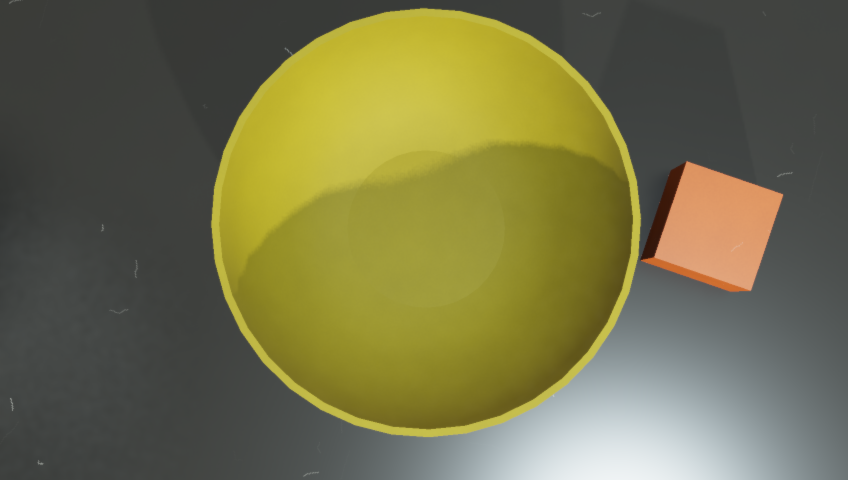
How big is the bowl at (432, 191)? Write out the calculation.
Physical size ~ 16.8 cm
Endpoints: (374, 429), (477, 15)
Apparent size = sqrt((477 - 374)**2 + (429 - 15)**2) = 427 px
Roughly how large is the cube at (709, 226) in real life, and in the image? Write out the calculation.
Physical size ~ 4.9 cm
Endpoints: (657, 209), (765, 245)
Apparent size = sqrt((765 - 657)**2 + (245 - 209)**2) = 114 px
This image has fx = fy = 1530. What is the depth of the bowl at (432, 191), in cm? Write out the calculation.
Distance from the camera = focal length * physical size / apparent size = 1530 * 16.8 / 427 = 60.2 cm
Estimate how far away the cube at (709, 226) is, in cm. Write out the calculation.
Distance from the camera = focal length * physical size / apparent size = 1530 * 4.9 / 114 = 65.8 cm
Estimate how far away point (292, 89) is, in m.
0.62
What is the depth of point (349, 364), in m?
0.64
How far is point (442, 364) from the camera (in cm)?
64.3
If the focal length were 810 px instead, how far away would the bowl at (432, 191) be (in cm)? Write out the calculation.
Distance from the camera = focal length * physical size / apparent size = 810 * 16.8 / 427 = 31.9 cm
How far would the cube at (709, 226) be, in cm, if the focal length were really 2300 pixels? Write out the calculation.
Distance from the camera = focal length * physical size / apparent size = 2300 * 4.9 / 114 = 98.9 cm
